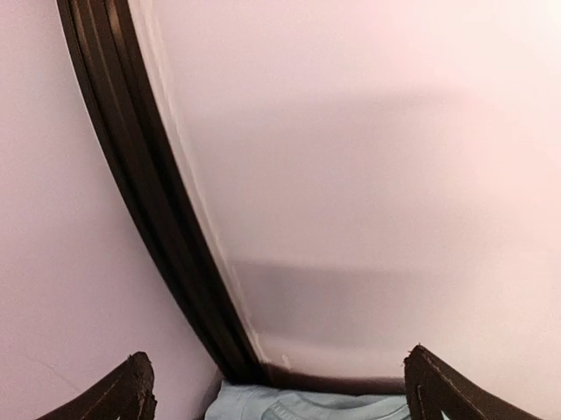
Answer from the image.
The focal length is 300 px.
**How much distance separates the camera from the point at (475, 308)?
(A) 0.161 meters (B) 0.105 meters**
(A) 0.161 meters

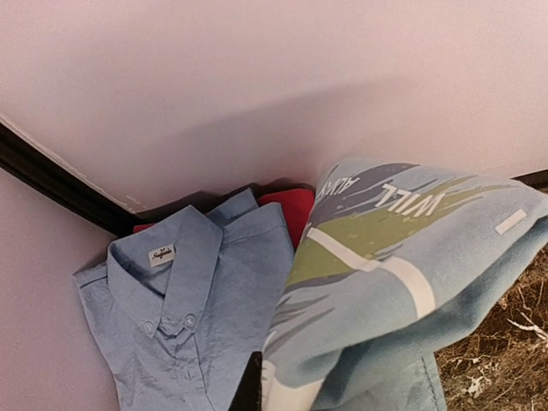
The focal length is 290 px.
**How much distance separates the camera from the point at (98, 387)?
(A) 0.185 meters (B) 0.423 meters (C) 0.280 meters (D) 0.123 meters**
(C) 0.280 meters

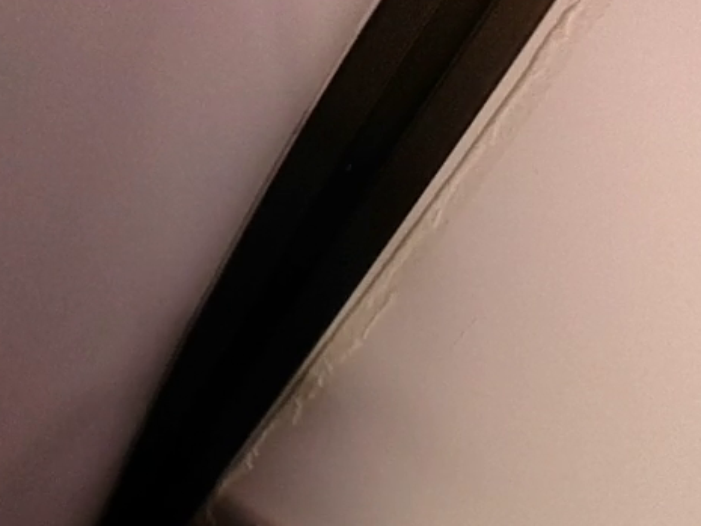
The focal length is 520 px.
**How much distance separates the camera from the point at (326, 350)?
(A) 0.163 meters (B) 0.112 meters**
(A) 0.163 meters

